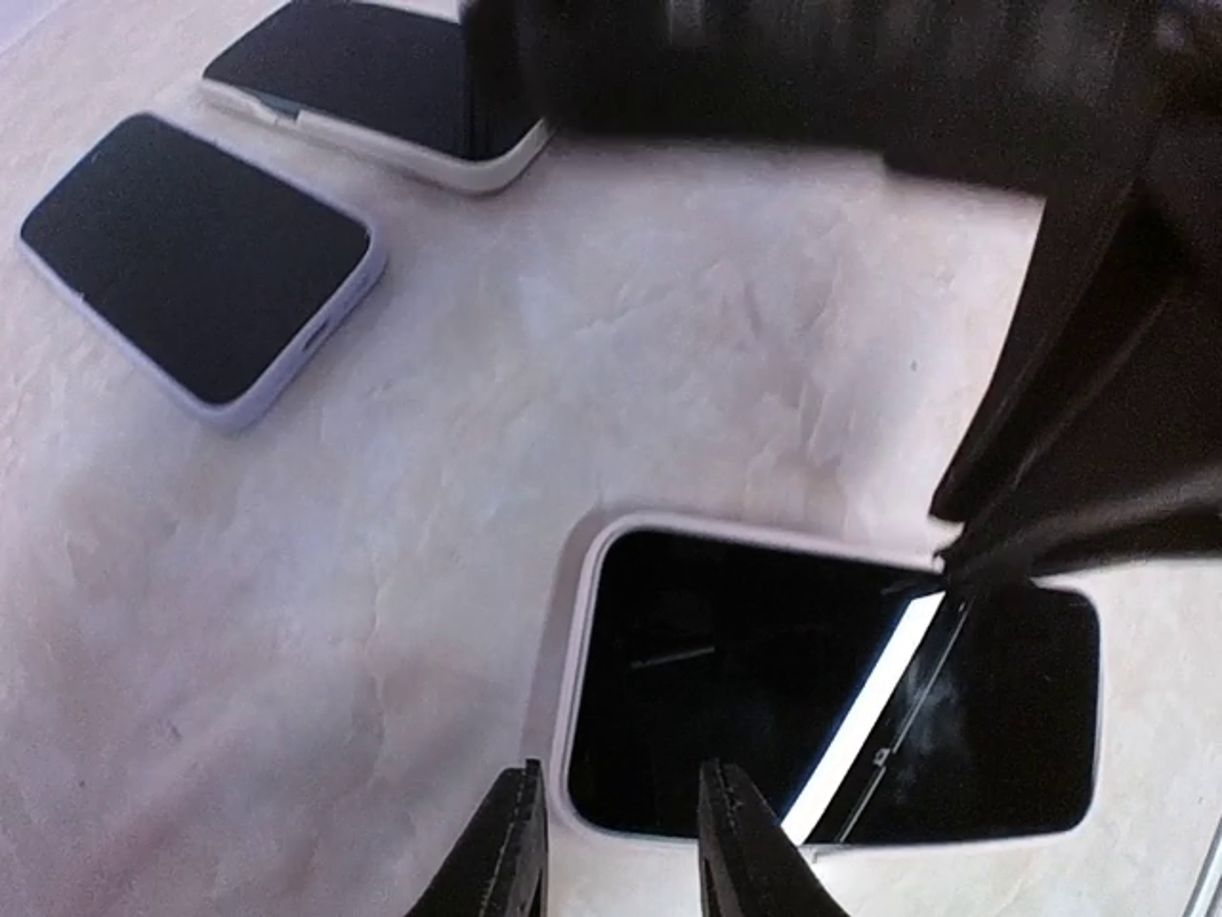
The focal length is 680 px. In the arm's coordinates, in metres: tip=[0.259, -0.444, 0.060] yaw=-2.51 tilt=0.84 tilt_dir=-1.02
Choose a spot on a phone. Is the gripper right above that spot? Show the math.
Phone: at (821, 707)
Going straight down, the gripper lands at: (598, 769)
Offset right in the picture ≈ 0.054 m
Offset up in the picture ≈ 0.013 m
Picture right, in the arm's axes = (cos(yaw), sin(yaw)) = (cos(-2.51), sin(-2.51)) = (-0.807, -0.590)
Picture up, in the arm's axes = (-sin(yaw), cos(yaw)) = (0.590, -0.807)
Move = offset right × picture right + offset up × picture up = 0.054 × (-0.807, -0.590) + 0.013 × (0.590, -0.807) = (-0.036, -0.042) m
New position = tip + move = (0.259, -0.444) + (-0.036, -0.042) = (0.223, -0.486) m
Distance to move = √((-0.036)² + (-0.042)²) = 0.055 m
Lined up (within 0.02 m)? 0.055 ≥ 0.02, so no
